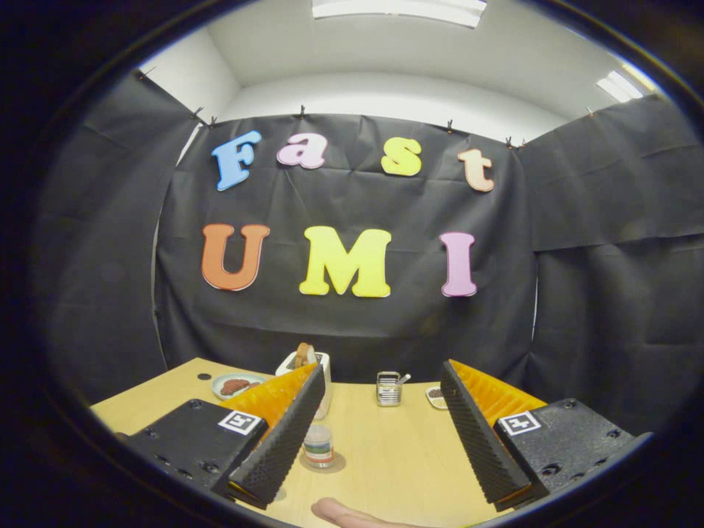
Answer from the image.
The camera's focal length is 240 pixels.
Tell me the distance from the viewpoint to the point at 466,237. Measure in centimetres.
93.8 centimetres.
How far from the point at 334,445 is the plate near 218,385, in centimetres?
43.5 centimetres.
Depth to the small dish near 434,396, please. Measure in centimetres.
60.5 centimetres.
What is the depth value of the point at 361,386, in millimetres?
716 millimetres.
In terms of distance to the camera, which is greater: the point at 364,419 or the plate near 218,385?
The plate near 218,385.
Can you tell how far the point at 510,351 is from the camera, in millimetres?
852 millimetres.
